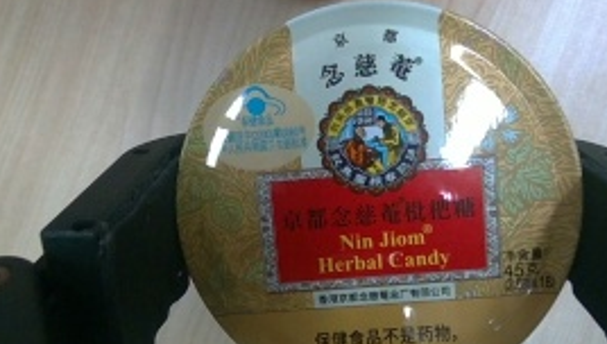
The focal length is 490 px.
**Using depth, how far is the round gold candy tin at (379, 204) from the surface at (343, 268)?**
1.2 cm.

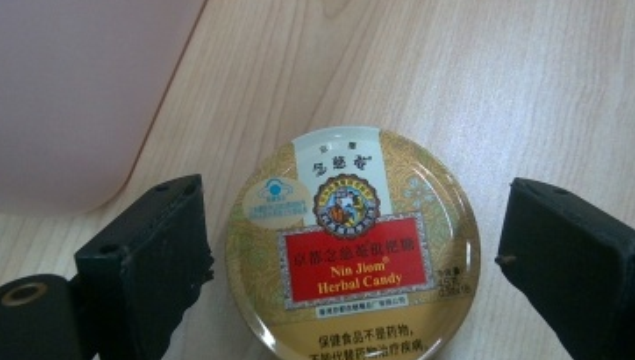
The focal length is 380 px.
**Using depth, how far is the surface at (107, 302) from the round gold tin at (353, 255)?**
6.0 cm.

